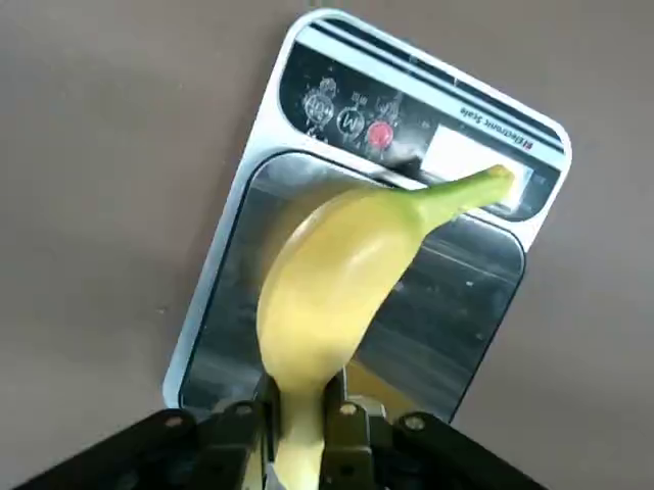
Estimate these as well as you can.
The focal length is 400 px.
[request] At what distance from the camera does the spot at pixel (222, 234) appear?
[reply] Approximately 6.9 in.
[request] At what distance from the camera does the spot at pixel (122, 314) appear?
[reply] Approximately 7.8 in.
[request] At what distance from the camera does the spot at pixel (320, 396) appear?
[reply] Approximately 5.2 in.
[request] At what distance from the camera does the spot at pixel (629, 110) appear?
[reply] Approximately 8.3 in.
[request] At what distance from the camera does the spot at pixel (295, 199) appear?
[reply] Approximately 6.8 in.
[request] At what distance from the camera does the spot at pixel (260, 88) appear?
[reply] Approximately 7.1 in.
